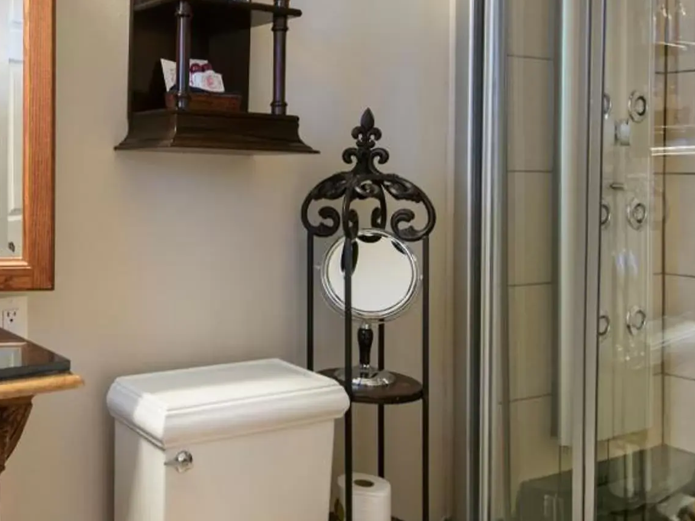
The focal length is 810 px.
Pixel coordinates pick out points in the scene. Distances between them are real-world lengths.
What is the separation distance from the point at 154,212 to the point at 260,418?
1.56ft

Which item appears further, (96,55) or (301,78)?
(301,78)

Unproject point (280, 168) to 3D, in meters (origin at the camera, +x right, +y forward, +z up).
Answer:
(-0.17, 1.93, 0.22)

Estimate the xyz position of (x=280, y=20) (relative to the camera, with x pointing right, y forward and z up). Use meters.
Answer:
(-0.14, 1.69, 0.51)

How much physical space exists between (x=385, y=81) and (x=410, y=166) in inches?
9.2

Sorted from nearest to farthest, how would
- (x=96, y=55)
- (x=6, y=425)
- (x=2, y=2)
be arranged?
(x=6, y=425) → (x=2, y=2) → (x=96, y=55)

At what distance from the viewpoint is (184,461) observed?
151 centimetres

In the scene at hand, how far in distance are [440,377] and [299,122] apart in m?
0.87

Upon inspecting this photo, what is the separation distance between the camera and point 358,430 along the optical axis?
221 centimetres

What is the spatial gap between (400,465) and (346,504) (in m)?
0.47

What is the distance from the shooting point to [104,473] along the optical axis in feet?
5.47

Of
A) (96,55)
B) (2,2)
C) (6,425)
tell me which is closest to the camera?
(6,425)

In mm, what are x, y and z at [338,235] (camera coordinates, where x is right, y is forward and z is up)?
(-37, 1977, 63)

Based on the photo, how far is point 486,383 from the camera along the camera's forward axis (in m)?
2.19

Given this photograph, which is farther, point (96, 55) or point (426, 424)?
point (426, 424)

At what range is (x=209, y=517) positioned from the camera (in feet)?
5.13

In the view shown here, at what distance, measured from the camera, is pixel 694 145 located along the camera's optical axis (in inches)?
67.4

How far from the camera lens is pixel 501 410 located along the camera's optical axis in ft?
7.09

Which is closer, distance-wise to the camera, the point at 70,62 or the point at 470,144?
the point at 70,62

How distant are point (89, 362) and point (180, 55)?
65 cm

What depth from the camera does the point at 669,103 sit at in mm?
1736

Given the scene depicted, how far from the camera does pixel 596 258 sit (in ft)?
6.09

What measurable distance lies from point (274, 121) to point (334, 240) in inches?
15.1
